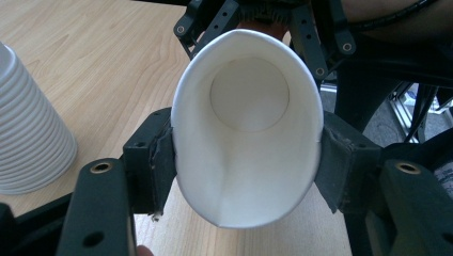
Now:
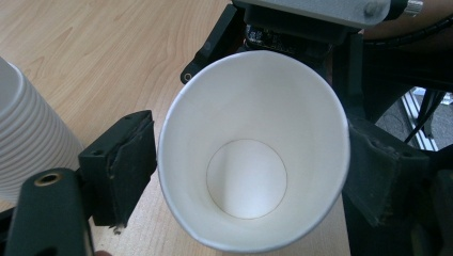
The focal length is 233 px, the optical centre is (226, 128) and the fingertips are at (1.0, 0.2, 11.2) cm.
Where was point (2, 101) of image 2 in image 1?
out of view
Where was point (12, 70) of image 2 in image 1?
[5, 50]
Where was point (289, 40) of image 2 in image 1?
[276, 3]
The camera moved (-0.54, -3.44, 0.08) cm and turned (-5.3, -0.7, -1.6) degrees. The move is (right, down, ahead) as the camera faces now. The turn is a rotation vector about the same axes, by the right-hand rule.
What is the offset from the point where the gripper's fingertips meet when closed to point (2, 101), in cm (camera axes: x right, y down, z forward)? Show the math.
In image 1: out of view, so can't triangulate
Estimated depth ~ 13.7 cm
Right of the camera = (x - centre x) * depth / focal length = (2 - 226) * 13.7 / 233 = -13.2 cm
Down from the camera = (y - centre y) * depth / focal length = (101 - 128) * 13.7 / 233 = -1.6 cm
From the fingertips = (right, down, depth) - fingertips = (-13.2, -1.6, 13.7) - (1.0, 0.2, 11.2) = (-14.2, -1.8, 2.5) cm
If I closed now, would that point be between the fingertips? no
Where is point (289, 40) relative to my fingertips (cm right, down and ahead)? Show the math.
In image 1: (276, 3)
Lens distortion: small
Corrected for the turn = (276, 3) rotated by (5.3, 0.7, 1.6) degrees = (286, -25)
Shift in y = -25 - 40 = -65 px
Pixels from centre = -25 - 128 = -153 px
Depth = (focal length * move down - pixels from centre * move ahead) / shift = (233 * (-3.44) - (-153) * 0.08) / (-65) = (-801.52 - (-12.24)) / (-65) = -789.28 / (-65) = 12.1 cm
Right of the camera = (x - centre x) * depth / focal length = (289 - 226) * 12.1 / 233 = 3.3 cm
Down from the camera = (y - centre y) * depth / focal length = (40 - 128) * 12.1 / 233 = -4.6 cm
From the fingertips = (right, down, depth) - fingertips = (3.3, -4.6, 12.1) - (1.0, 0.2, 11.2) = (2.3, -4.8, 0.9) cm
If I closed now, would that point be between the fingertips? no
